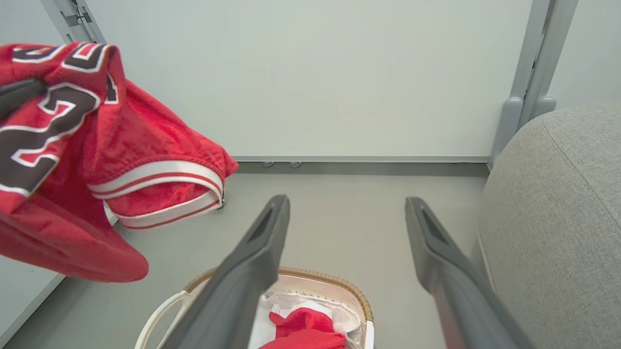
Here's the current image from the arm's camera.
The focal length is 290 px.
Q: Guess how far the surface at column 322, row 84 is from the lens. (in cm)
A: 67.5 cm
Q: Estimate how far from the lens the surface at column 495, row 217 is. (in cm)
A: 39.5 cm
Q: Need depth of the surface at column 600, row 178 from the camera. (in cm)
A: 24.8 cm
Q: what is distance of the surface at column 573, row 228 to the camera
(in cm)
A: 24.5 cm
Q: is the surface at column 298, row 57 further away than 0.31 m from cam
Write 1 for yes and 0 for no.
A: 1
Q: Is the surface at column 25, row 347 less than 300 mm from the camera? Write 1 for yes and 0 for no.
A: 0
